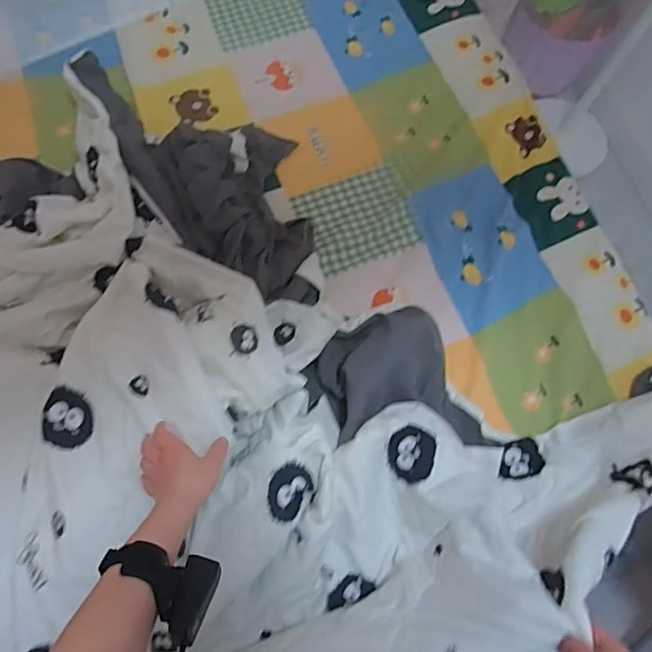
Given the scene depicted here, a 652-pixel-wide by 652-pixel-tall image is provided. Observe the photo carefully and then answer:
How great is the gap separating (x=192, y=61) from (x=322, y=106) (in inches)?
12.16

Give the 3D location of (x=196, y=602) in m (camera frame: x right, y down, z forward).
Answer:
(-0.117, 0.249, 0.442)

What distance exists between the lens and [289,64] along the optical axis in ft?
3.787

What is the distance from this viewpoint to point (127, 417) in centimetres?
70.1

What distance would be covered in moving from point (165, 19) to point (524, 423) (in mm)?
1128

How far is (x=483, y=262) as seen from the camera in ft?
3.279

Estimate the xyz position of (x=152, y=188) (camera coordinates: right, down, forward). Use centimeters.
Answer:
(-31.7, -24.7, 93.0)

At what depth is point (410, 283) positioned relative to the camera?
958 millimetres

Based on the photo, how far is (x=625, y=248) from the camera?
78.18 inches

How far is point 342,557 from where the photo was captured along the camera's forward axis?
0.750 meters

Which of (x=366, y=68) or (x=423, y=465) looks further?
(x=366, y=68)

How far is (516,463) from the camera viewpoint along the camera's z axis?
2.823 feet

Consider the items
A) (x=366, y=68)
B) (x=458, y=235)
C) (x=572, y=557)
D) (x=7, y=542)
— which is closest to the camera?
(x=572, y=557)

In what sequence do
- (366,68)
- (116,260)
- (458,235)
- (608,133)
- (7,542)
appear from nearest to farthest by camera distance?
(7,542) < (116,260) < (458,235) < (366,68) < (608,133)

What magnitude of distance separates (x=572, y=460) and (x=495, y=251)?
1.290 ft

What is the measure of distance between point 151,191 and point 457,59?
72.7cm

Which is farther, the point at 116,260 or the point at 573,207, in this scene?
the point at 573,207

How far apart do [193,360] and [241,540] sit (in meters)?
0.272

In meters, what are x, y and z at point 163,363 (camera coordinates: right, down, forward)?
(-0.224, 0.053, 0.690)

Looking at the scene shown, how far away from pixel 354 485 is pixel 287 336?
0.254 m

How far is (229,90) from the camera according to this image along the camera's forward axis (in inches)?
43.88

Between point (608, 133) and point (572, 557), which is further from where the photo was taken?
point (608, 133)

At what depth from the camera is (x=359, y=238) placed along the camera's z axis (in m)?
0.993
